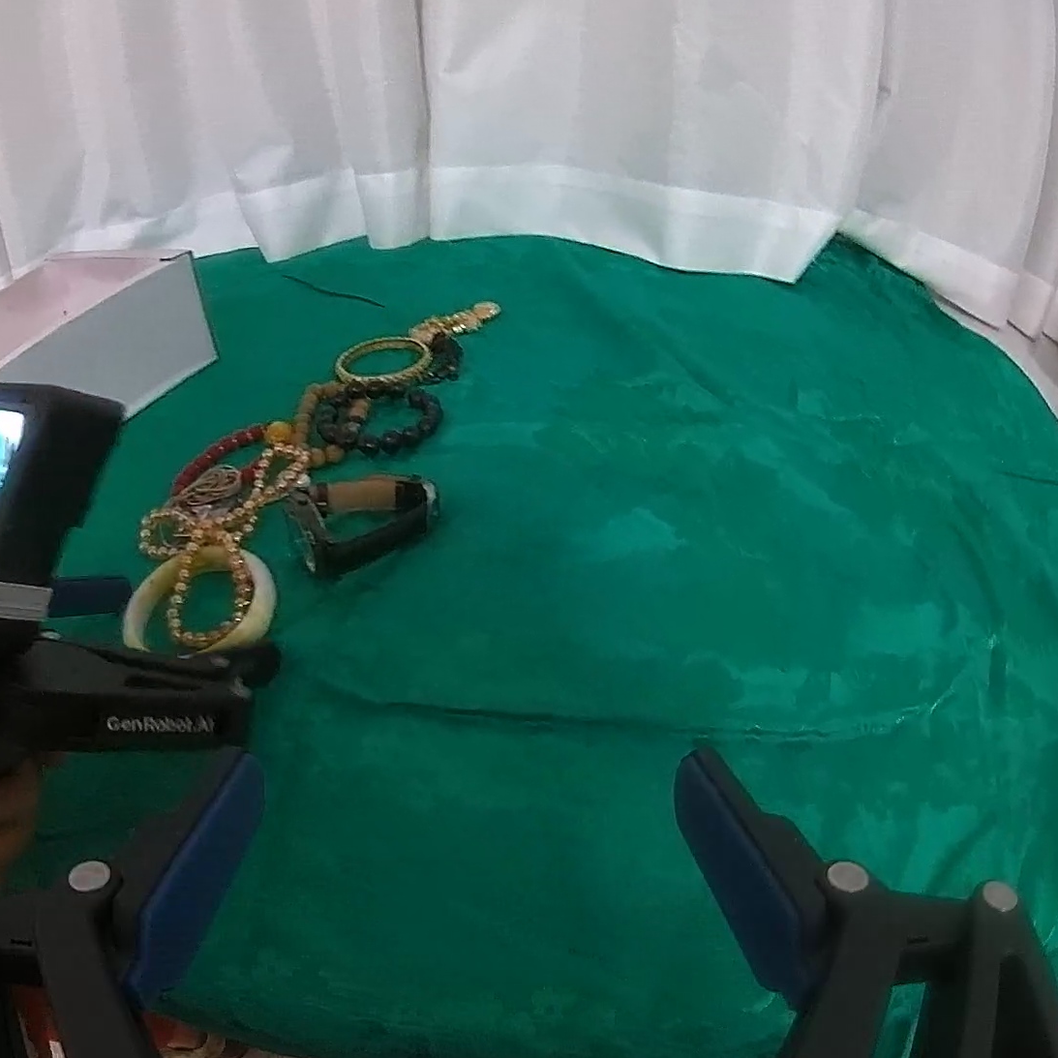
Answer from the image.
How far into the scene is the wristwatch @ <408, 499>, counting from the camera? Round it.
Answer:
29 centimetres
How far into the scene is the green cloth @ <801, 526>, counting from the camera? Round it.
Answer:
28 centimetres
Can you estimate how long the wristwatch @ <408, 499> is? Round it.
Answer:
7 centimetres
